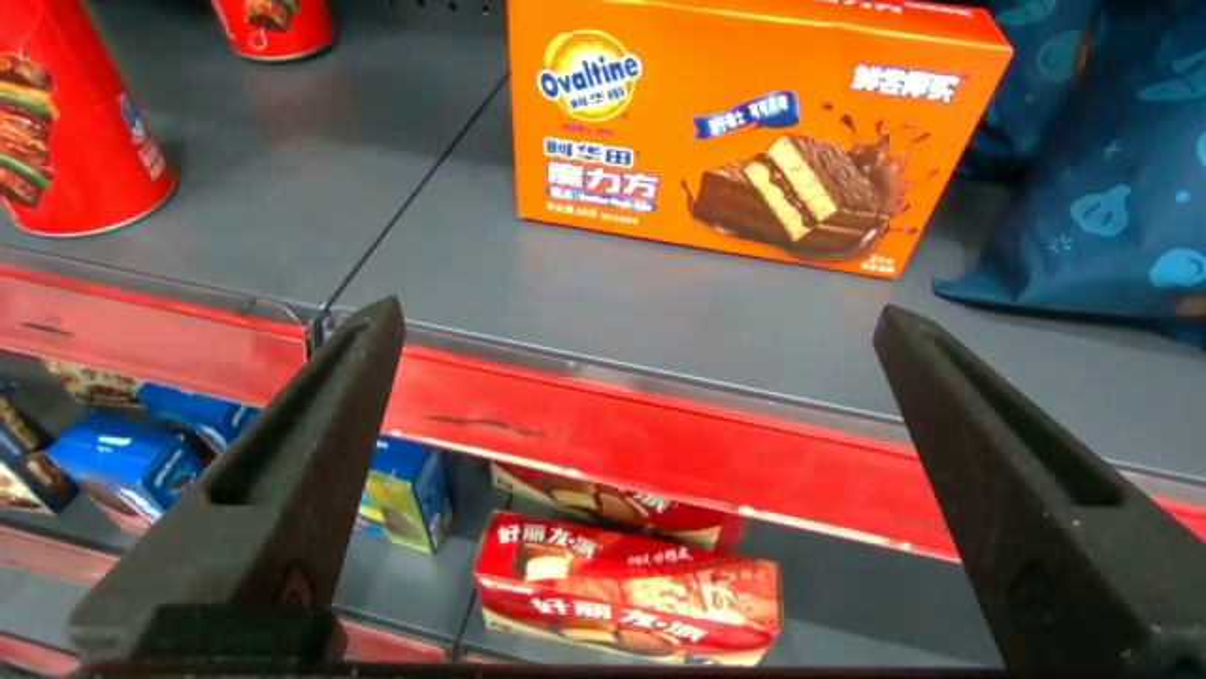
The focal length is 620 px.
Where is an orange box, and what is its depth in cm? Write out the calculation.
Location: (756, 131)
Endpoints: (513, 139), (969, 139)
Apparent size = 969 - 513 = 456 px
True size ≈ 18.0 cm
Depth = focal length · true size / apparent size = 620 · 18.0 / 456 = 24.5 cm
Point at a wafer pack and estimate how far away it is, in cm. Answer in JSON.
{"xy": [622, 585], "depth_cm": 47.8}
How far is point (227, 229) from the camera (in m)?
0.290
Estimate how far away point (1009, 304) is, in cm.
26.2
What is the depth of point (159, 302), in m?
0.263
